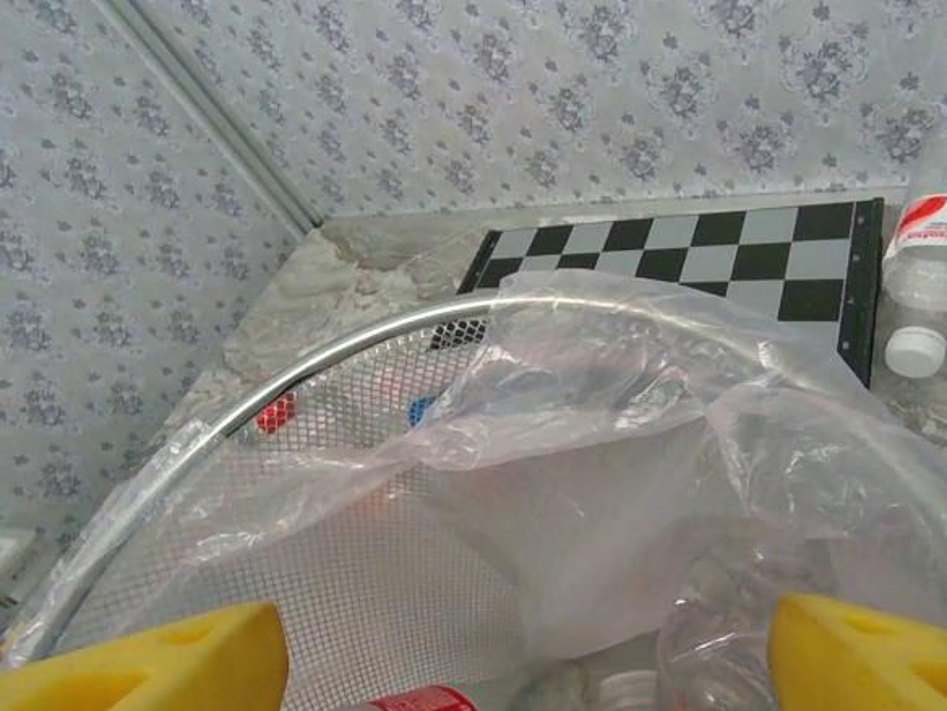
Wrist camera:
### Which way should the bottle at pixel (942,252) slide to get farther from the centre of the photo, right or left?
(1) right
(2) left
(1)

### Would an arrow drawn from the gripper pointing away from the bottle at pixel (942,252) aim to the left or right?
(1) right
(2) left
(2)

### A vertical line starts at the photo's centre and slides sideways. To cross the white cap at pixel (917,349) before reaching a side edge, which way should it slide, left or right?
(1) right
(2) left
(1)

